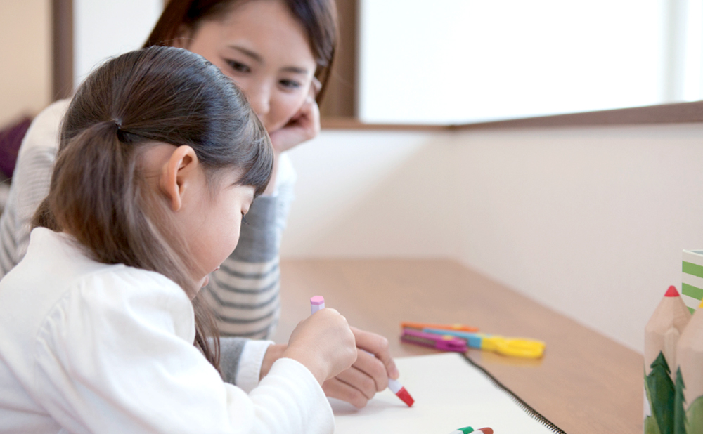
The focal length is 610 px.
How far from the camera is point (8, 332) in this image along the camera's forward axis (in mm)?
408

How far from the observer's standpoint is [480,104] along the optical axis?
82.0 inches

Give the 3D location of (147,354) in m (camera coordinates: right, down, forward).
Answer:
(-0.13, 0.09, 0.39)

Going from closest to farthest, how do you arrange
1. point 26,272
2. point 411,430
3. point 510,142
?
point 26,272 → point 411,430 → point 510,142

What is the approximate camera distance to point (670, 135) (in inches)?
30.9

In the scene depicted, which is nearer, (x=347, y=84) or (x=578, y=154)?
(x=578, y=154)

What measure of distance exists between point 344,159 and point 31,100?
253 centimetres

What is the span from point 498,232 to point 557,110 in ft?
1.78

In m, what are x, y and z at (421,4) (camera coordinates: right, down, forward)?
(0.24, -0.72, 2.04)

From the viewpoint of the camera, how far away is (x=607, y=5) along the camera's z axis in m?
1.62

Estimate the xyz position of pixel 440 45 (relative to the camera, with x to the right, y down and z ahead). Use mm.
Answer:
(305, -587, 2076)

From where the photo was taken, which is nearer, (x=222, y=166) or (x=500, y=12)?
(x=222, y=166)

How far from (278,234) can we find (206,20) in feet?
1.15

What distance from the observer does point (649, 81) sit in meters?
1.55

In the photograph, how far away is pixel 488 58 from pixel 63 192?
73.1 inches

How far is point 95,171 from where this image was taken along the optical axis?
16.5 inches

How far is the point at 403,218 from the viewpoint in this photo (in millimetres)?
1720

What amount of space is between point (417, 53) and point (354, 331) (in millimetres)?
1585

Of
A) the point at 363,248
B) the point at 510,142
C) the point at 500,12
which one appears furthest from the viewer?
the point at 500,12

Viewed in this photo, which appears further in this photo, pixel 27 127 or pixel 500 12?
pixel 27 127

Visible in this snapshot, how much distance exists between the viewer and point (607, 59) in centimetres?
163

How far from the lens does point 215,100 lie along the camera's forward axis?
0.49m
